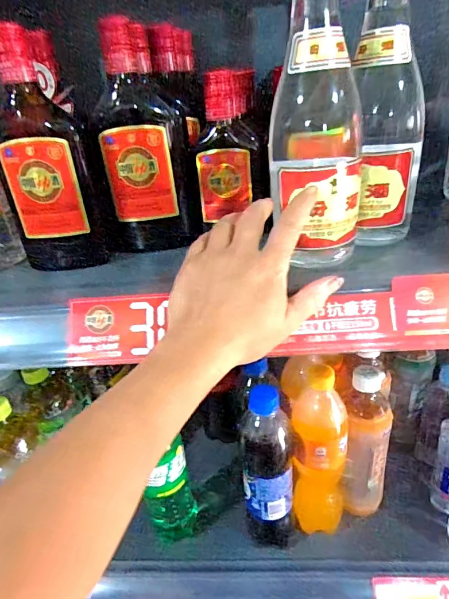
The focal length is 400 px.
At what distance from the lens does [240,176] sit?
0.395 meters

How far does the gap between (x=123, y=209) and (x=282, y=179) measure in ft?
0.540

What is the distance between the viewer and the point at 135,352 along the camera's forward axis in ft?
0.991

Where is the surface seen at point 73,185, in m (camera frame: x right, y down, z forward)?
(-0.137, -0.103, 0.361)

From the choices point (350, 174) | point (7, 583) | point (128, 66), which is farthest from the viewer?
point (128, 66)

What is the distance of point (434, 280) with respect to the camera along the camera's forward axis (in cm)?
28.9

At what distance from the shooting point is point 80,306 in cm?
31.1

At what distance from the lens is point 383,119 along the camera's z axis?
0.340 metres

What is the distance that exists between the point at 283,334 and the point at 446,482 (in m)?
0.399

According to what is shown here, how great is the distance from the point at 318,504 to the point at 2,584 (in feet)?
1.335

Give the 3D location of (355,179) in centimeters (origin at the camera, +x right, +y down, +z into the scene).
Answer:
(10.5, -9.6, 31.9)

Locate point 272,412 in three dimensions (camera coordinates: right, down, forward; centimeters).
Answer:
(5.1, 11.9, 42.0)

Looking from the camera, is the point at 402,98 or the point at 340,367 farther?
the point at 340,367

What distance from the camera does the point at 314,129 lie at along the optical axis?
12.08 inches

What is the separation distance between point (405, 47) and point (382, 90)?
0.105 ft

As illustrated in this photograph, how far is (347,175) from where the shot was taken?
318 mm

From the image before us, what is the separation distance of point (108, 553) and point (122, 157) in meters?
0.312

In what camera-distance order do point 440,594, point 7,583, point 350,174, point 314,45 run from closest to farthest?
point 7,583 < point 314,45 < point 350,174 < point 440,594

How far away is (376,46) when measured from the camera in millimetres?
315

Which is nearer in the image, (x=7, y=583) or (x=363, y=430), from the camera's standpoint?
(x=7, y=583)

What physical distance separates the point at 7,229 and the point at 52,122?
14.6cm

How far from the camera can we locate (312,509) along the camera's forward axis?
0.507 m

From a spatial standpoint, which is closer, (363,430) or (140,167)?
(140,167)
